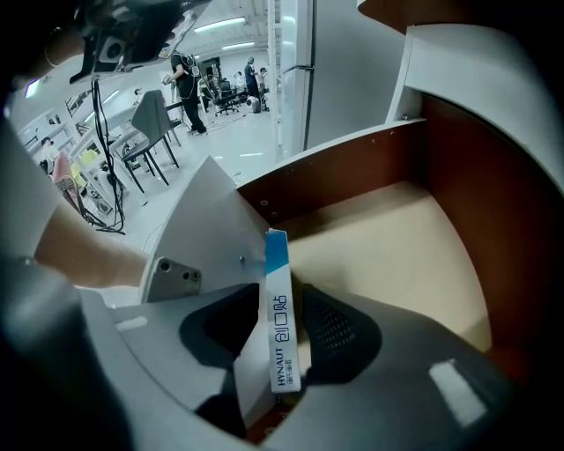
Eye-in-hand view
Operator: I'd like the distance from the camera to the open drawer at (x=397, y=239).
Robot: around 13.1 centimeters
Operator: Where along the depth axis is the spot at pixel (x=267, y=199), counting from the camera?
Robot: around 18.4 centimeters
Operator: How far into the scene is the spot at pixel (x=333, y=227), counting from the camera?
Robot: around 18.0 centimeters
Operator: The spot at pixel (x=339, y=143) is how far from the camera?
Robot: around 12.2 centimeters
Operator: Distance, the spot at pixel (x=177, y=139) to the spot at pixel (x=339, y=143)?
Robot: around 261.6 centimeters
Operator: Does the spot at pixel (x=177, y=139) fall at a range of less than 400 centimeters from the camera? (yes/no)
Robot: yes
